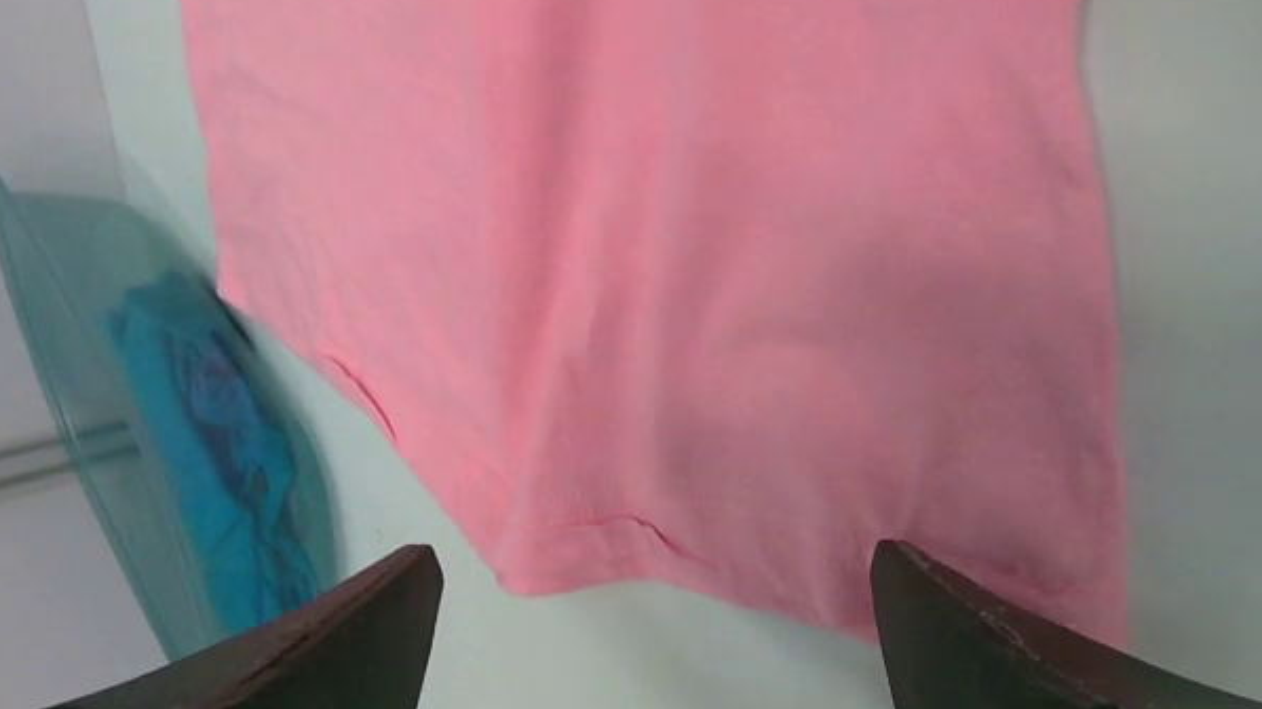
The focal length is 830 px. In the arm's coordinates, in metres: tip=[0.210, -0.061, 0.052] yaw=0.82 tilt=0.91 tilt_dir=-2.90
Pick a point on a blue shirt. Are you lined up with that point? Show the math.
Blue shirt: at (201, 461)
Where the gripper would land, going straight down: (801, 488)
Gap right in the picture ≈ -0.377 m
Gap up in the picture ≈ -0.106 m (as if seen from straight overhead; perspective puts the point's pixel above the landing spot)
Picture right, in the arm's axes = (cos(yaw), sin(yaw)) = (cos(0.82), sin(0.82)) = (0.682, 0.731)
Picture up, in the arm's axes = (-sin(yaw), cos(yaw)) = (-0.731, 0.682)
Move = gap right × picture right + gap up × picture up = -0.377 × (0.682, 0.731) + (-0.106) × (-0.731, 0.682) = (-0.180, -0.348) m
Goal = tip + move = (0.210, -0.061) + (-0.180, -0.348) = (0.030, -0.409) m
Distance to move = √((-0.180)² + (-0.348)²) = 0.392 m
Lined up (within 0.02 m)? 0.392 ≥ 0.02, so no
